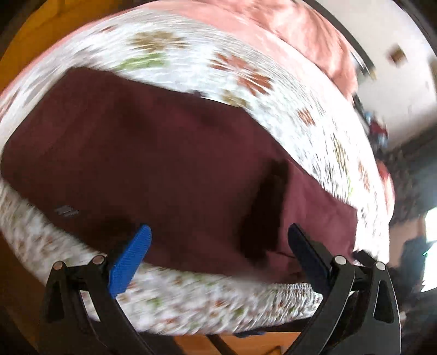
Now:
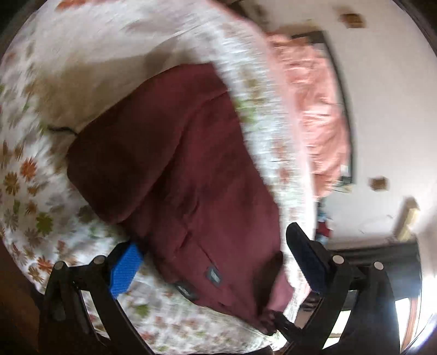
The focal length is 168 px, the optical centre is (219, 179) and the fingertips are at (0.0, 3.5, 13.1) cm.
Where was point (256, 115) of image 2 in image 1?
[167, 54]
